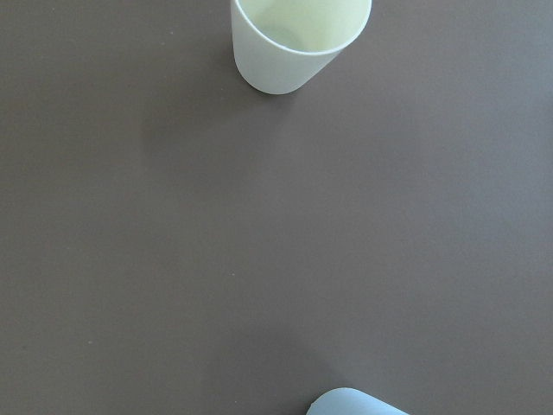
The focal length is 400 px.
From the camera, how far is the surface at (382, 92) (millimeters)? 305 mm
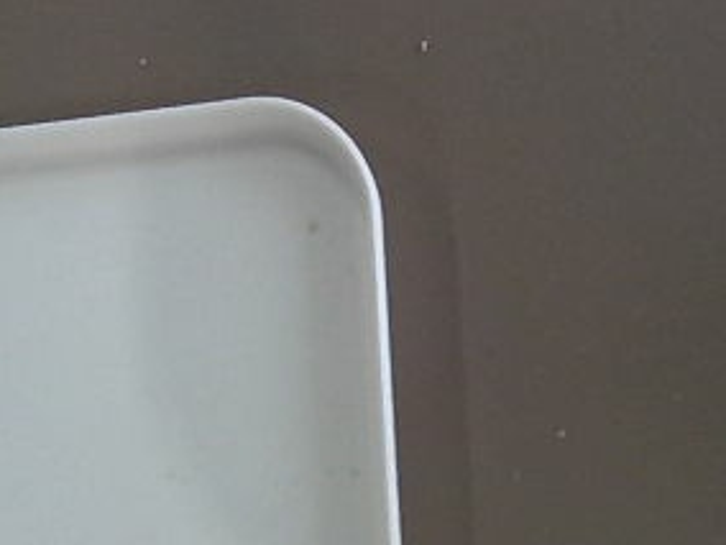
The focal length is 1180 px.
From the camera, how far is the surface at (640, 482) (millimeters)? 298 mm
